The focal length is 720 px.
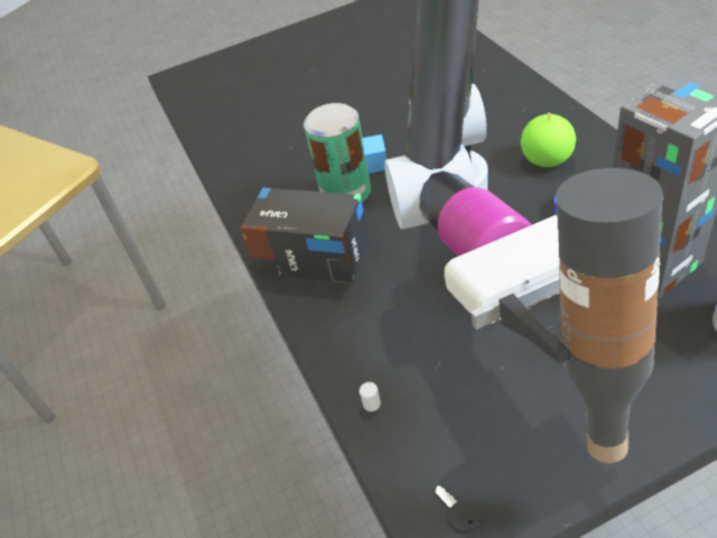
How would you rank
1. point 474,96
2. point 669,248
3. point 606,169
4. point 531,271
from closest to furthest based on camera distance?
point 606,169, point 531,271, point 669,248, point 474,96

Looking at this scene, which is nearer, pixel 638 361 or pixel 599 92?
pixel 638 361

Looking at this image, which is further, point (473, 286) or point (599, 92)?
point (599, 92)

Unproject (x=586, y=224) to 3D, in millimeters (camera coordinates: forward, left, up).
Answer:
(414, -130, 25)

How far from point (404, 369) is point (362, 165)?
281mm

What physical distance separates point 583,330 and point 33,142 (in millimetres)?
1519

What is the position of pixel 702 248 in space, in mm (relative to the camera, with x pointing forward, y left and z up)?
(760, -362, 22)

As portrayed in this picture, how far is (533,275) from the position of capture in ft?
1.781

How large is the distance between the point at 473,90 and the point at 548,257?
338 mm

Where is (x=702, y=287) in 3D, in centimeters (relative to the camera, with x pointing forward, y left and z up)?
(75.9, -36.2, -1.9)

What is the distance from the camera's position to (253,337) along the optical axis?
175.6 centimetres

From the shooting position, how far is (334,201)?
0.828m

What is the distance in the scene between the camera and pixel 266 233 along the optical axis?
0.815m

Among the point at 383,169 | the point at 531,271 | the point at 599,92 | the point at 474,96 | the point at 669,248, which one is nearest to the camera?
the point at 531,271

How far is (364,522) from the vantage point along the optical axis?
4.557 ft

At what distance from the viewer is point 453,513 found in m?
0.625

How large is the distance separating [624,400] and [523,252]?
134 millimetres

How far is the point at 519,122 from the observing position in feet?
3.298

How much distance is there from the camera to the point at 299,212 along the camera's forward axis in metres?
0.824

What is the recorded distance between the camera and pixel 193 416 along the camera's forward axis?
1.622 meters

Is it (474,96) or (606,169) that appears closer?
(606,169)

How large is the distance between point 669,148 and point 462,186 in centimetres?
18.5

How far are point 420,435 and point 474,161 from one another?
37.4 centimetres
